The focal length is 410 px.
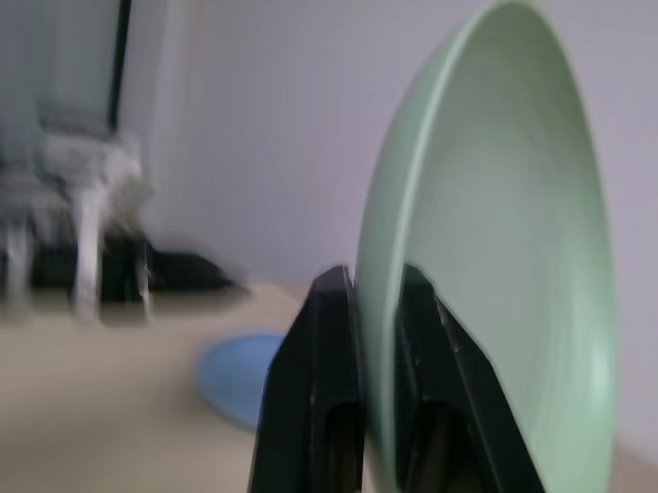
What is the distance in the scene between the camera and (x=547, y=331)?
0.18 m

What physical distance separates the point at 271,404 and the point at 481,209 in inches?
4.54

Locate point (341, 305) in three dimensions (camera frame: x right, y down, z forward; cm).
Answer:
(0.3, 1.0, 6.9)

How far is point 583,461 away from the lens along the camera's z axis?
164 mm

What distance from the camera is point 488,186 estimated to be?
0.15 metres

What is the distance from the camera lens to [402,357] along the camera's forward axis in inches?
2.56

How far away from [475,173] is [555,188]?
59 mm

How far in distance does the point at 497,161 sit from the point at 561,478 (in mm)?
125

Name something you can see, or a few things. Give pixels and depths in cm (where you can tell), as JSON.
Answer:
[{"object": "blue plate", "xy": [242, 375]}, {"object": "green plate", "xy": [494, 258], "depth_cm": 15.9}]

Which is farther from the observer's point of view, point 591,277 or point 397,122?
point 591,277

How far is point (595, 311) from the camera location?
18.6 cm

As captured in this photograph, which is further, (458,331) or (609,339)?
(609,339)

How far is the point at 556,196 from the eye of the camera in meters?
0.18

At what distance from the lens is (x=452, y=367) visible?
62 mm

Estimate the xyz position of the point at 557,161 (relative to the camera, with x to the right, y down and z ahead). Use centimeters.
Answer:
(9.9, -3.6, 17.1)

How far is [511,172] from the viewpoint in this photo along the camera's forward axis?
15.7cm

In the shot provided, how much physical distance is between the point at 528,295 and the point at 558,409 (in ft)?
0.17
